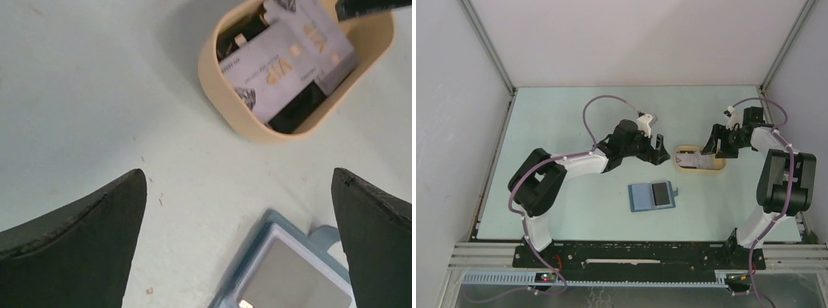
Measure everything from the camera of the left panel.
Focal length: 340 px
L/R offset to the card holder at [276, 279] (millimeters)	26 to the right
